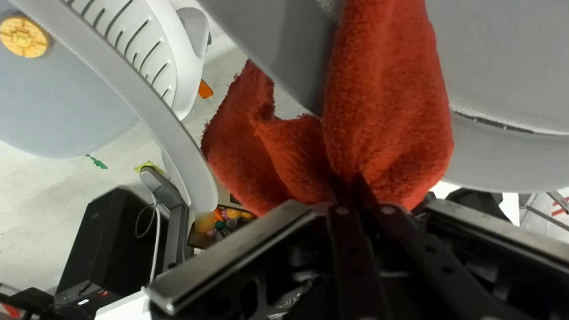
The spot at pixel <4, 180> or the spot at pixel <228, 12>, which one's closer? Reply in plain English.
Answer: For the spot at pixel <228, 12> versus the spot at pixel <4, 180>, closer to the camera is the spot at pixel <228, 12>.
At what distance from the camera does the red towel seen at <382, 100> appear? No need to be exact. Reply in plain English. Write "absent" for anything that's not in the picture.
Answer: The red towel seen at <382, 100> appears at a camera distance of 161 millimetres.
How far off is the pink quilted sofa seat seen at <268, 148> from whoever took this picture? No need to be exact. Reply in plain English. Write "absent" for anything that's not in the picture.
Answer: absent
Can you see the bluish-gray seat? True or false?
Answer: True
